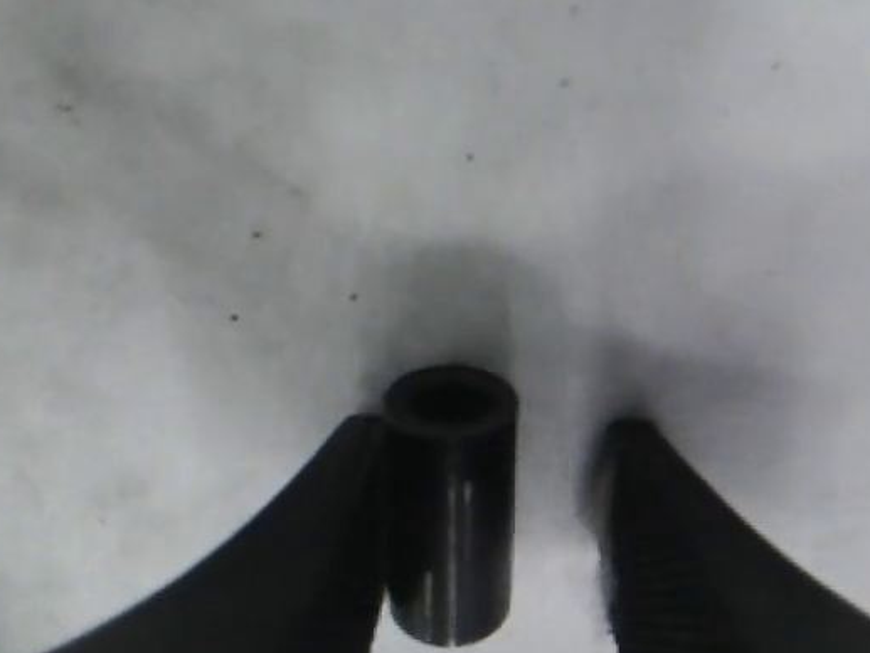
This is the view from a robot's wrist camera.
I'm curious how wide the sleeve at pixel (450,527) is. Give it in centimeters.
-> 1.5 cm
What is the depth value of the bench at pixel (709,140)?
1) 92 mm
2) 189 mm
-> 1
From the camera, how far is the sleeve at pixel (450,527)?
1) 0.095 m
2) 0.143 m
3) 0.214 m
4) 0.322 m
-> 1
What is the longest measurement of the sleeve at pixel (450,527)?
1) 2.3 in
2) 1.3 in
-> 2
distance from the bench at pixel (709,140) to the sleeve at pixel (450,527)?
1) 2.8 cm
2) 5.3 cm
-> 2
